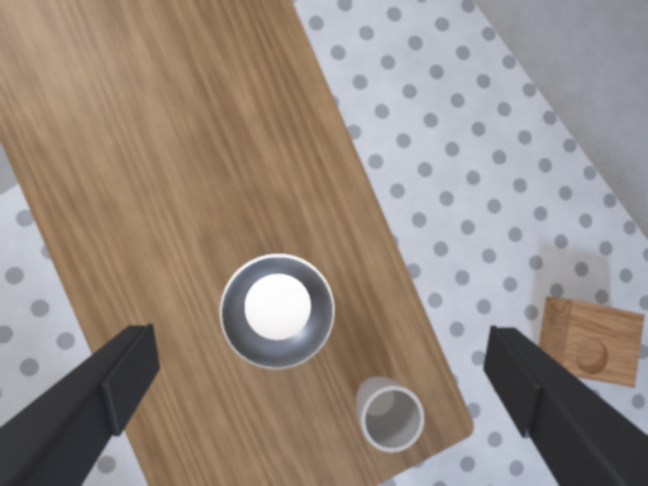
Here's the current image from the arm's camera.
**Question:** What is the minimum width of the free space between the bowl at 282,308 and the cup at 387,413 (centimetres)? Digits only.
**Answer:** 6

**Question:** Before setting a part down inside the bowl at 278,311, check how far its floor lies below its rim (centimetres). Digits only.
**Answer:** 4

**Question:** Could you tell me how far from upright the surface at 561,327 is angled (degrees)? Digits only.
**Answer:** 0

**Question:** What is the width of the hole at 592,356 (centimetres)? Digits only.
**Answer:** 4

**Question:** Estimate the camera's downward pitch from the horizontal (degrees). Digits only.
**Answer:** 82

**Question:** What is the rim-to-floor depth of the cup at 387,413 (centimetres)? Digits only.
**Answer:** 6

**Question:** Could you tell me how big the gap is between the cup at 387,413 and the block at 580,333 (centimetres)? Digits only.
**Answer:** 16

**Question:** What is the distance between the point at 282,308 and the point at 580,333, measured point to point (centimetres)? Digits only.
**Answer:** 31

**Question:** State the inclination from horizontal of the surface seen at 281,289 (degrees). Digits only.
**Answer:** 0

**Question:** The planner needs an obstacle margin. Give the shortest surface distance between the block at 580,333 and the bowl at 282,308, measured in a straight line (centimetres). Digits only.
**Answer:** 25

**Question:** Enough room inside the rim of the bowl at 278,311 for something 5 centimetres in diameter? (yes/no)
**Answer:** yes

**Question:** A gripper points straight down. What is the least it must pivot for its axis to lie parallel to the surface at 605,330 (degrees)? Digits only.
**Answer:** 90

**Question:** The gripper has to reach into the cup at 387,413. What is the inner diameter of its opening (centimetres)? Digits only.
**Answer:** 5

